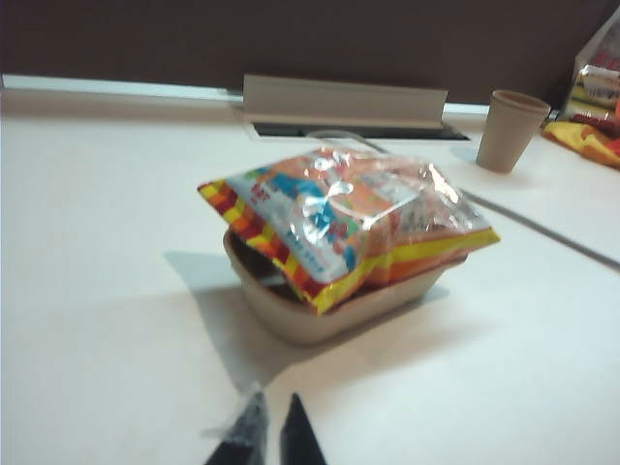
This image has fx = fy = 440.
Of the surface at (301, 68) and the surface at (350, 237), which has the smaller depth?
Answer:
That's the surface at (350, 237).
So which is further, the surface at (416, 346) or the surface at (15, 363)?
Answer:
The farther one is the surface at (416, 346).
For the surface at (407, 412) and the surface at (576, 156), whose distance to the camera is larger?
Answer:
The surface at (576, 156) is more distant.
